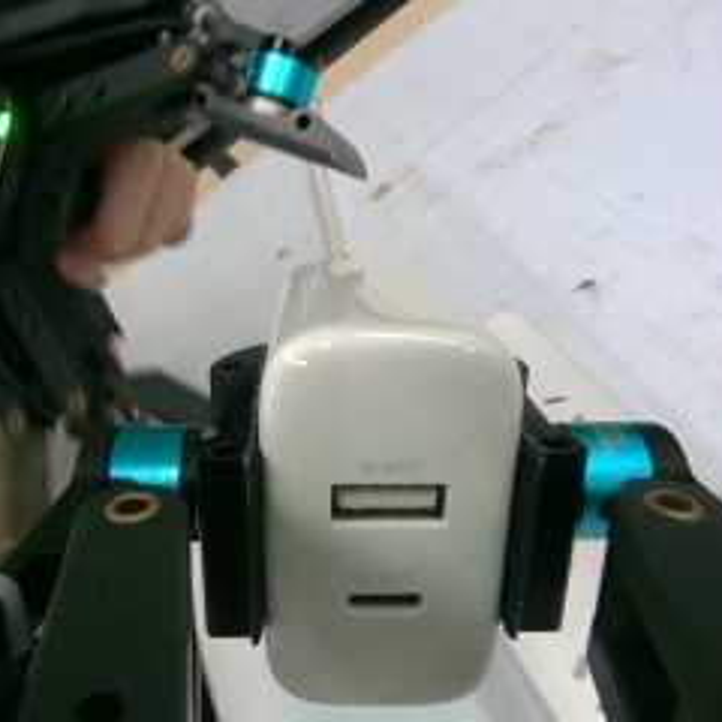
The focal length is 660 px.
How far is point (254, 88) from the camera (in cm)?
15.6
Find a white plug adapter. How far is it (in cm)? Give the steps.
Pixel: (389, 392)
Edges: (267, 477), (509, 501)
Apparent size = sqrt((509 - 267)^2 + (501 - 477)^2) = 243 px
Actual size: about 2.9 cm
Depth = focal length * actual size / apparent size = 660 * 2.9 / 243 = 7.9 cm
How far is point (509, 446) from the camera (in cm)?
7.7
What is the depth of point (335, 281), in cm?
9.5
